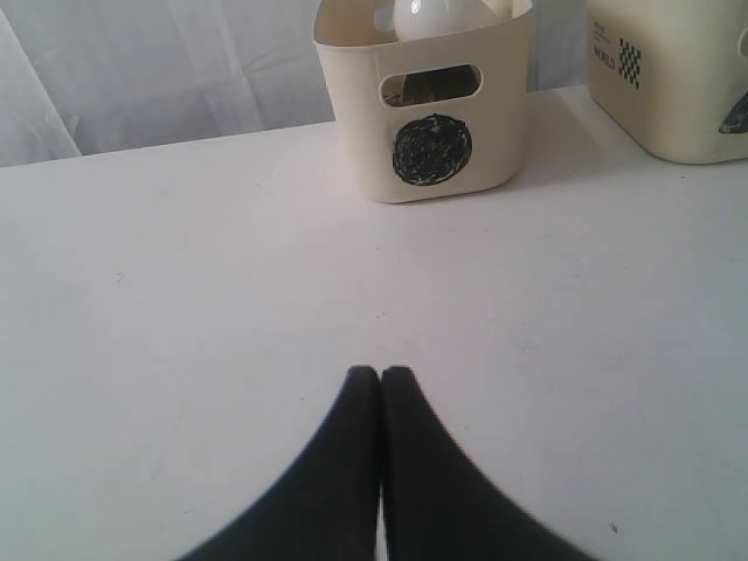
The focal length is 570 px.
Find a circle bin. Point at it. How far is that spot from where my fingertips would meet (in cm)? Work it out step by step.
Where the fingertips would meet: pixel (380, 408), depth ≈ 12.0 cm
Circle bin: pixel (445, 137), depth ≈ 46.6 cm
Ahead = object depth − fingertip depth = 46.6 − 12.0 = 34.6 cm
Right of the fingertips ≈ 5.8 cm
Down from the fingertips ≈ -12.7 cm
Total distance = √(ahead² + right² + down²) = √(34.6² + 5.8² + (-12.7)²) = 37.3 cm
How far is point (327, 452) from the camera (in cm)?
8.3
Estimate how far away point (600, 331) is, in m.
0.353
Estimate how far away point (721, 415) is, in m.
0.293
